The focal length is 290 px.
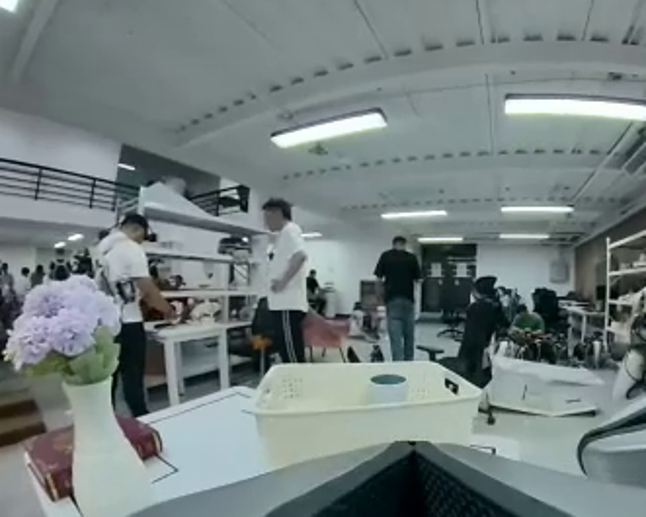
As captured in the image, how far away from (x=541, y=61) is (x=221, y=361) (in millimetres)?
3327

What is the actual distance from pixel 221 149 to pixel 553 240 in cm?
556.8

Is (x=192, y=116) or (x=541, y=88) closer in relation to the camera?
(x=541, y=88)

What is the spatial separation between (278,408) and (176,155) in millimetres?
4001

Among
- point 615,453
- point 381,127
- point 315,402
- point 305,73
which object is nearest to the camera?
point 615,453

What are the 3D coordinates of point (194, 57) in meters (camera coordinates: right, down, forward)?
(-1.124, -1.642, 2.281)

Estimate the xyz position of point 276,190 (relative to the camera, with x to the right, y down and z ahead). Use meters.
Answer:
(-0.779, -1.114, 4.987)

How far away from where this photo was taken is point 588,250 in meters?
4.046

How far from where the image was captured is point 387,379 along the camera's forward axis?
22.34 inches

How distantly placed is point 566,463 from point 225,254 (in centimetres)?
400.9

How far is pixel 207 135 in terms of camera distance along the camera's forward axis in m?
3.232

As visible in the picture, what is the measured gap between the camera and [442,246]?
17.239 ft

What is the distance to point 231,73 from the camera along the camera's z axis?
2.501 metres

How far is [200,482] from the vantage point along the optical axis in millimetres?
400

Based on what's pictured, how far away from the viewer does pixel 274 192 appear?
195.15 inches

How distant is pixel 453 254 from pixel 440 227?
593 millimetres

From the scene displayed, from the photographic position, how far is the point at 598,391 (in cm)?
164.3

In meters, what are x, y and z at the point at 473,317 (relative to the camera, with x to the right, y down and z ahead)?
(1.075, 0.416, 1.916)

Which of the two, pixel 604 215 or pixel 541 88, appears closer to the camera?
pixel 541 88

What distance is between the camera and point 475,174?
12.849ft

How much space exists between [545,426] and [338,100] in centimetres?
346.2

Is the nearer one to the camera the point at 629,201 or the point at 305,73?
the point at 305,73

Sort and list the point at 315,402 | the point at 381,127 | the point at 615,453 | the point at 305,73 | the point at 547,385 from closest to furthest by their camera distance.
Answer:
the point at 615,453
the point at 315,402
the point at 547,385
the point at 305,73
the point at 381,127
